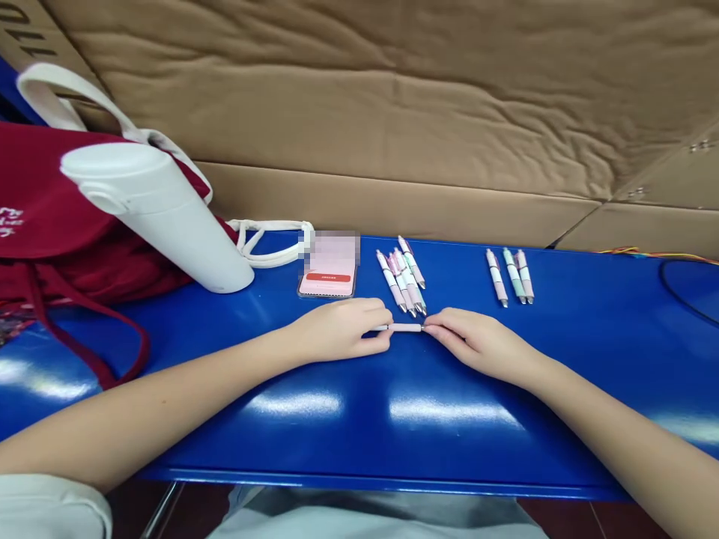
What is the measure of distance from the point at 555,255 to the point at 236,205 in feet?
1.891

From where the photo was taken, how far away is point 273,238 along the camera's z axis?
1.378 ft

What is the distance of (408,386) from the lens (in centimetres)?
24.5

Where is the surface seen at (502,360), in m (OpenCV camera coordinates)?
(0.136, 0.115, 0.220)

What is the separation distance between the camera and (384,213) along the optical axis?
402 millimetres

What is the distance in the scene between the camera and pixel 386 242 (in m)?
0.410

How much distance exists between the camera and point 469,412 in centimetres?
23.4

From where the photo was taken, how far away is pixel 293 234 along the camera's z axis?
1.405 feet

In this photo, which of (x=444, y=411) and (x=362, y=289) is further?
(x=362, y=289)

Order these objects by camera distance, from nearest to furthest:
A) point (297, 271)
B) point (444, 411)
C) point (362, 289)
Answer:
point (444, 411) < point (362, 289) < point (297, 271)

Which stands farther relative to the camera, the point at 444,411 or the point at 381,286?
the point at 381,286

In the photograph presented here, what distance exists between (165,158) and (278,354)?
235mm

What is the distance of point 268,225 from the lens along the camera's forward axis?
0.416 meters

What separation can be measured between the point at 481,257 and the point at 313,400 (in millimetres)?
363

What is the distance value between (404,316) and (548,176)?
1.055 feet

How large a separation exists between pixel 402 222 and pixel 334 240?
12.7 centimetres

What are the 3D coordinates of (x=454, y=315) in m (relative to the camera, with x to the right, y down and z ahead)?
(0.105, 0.067, 0.257)

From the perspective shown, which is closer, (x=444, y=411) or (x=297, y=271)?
(x=444, y=411)

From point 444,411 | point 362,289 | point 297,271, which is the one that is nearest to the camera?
point 444,411

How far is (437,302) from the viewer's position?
32.1 centimetres

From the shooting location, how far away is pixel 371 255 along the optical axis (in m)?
0.385

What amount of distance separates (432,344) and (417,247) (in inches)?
8.50

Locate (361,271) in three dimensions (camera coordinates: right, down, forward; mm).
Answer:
(3, 3, 363)
